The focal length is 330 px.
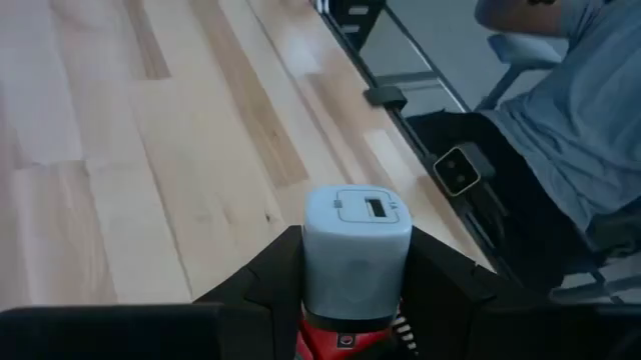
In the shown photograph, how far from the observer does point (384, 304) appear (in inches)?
3.61

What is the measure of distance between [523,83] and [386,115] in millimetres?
866

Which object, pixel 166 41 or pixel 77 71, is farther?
pixel 166 41

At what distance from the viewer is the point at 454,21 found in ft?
8.685

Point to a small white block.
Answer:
(357, 245)

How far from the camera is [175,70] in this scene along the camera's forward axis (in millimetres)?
343

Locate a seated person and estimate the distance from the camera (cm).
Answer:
(575,130), 77.2 cm

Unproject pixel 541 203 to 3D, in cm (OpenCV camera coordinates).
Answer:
(52.8, 4.8, 77.6)

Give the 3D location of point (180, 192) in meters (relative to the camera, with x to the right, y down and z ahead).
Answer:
(-0.121, 0.008, 0.276)

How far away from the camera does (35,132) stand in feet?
0.861

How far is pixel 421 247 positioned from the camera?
0.084 meters

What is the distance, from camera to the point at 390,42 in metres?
2.155

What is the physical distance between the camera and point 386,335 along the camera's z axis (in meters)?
0.258

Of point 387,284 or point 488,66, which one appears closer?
point 387,284

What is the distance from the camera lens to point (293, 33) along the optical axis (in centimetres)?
44.5

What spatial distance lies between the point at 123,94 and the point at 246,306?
328mm

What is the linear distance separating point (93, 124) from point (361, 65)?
1.075 feet

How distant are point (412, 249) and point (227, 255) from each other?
0.678ft

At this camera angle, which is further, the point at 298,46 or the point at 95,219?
the point at 298,46
